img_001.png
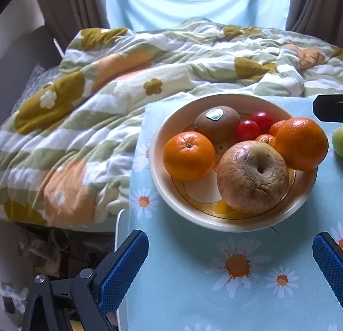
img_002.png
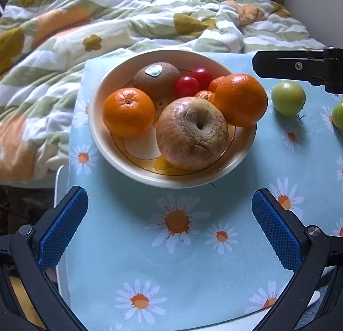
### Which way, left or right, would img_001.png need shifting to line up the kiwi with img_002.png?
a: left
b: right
a

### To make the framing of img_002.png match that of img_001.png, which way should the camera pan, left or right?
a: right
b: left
b

